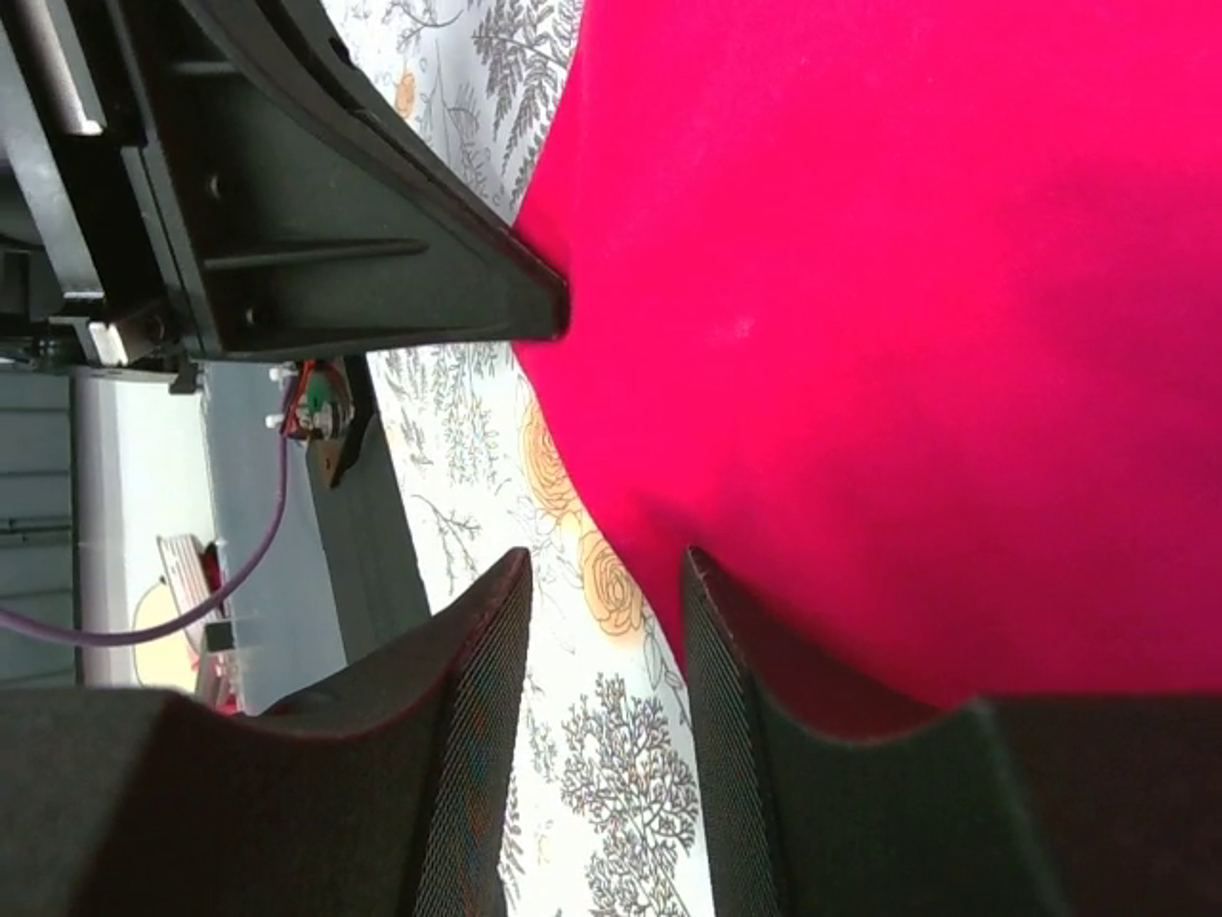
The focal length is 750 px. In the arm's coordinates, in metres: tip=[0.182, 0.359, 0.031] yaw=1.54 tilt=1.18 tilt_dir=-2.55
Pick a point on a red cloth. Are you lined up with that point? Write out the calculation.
Red cloth: at (888, 249)
Spot straight below the gripper: (656, 558)
Gap right in the picture ≈ 0.056 m
Gap up in the picture ≈ 0.052 m
Picture right, in the arm's axes = (cos(yaw), sin(yaw)) = (cos(1.54), sin(1.54)) = (0.031, 1.000)
Picture up, in the arm's axes = (-sin(yaw), cos(yaw)) = (-1.000, 0.031)
Move = gap right · picture right + gap up · picture up = 0.056 · (0.031, 1.000) + 0.052 · (-1.000, 0.031) = (-0.050, 0.058) m
New position = tip + move = (0.182, 0.359) + (-0.050, 0.058) = (0.132, 0.417) m
Length of the move = √((-0.050)² + 0.058²) = 0.077 m
Lined up (within 0.02 m)? 0.077 ≥ 0.02, so no
